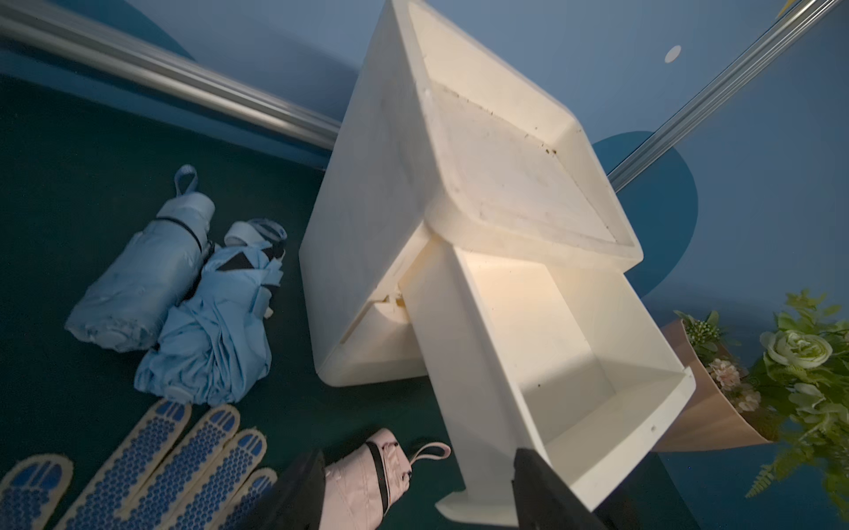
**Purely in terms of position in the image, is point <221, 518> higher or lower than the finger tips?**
lower

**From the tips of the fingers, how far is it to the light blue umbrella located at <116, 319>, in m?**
0.252 m

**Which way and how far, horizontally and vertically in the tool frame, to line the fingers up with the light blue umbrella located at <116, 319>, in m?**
0.220 m left / 0.027 m down

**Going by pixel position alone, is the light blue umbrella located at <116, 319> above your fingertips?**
yes

